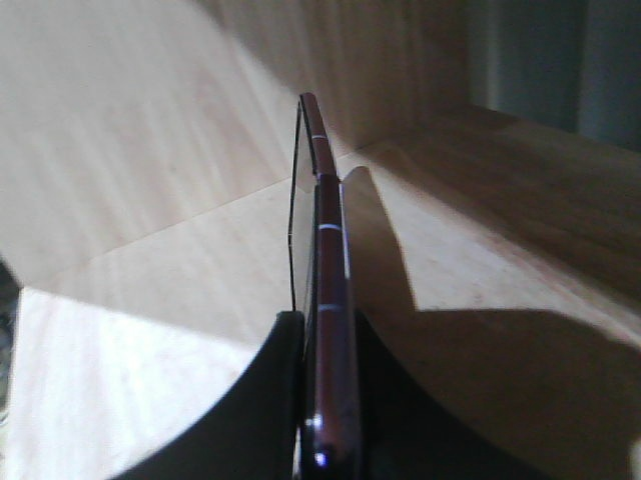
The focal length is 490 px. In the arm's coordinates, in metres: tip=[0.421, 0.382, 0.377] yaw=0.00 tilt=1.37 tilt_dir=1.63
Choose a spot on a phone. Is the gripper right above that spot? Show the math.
Phone: pixel (330, 301)
Going straight down, the gripper lands at: (322, 348)
Error right in the image ≈ 0.008 m
Error up in the image ≈ -0.016 m, ignoring height (the point only appears above the landing spot because of the viewpoint)
Image right, in the arm's axes = (cos(yaw), sin(yaw)) = (cos(0.00), sin(0.00)) = (1.000, 0.000)
Image up, in the arm's axes = (-sin(yaw), cos(yaw)) = (0.000, 1.000)
Move = error right · image right + error up · image up = 0.008 · (1.000, 0.000) + (-0.016) · (0.000, 1.000) = (0.008, -0.016) m
New position = tip + move = (0.421, 0.382) + (0.008, -0.016) = (0.429, 0.366) m
Length of the move = √(0.008² + (-0.016)²) = 0.018 m
Lined up (within 0.02 m)? 0.018 < 0.02, so yes
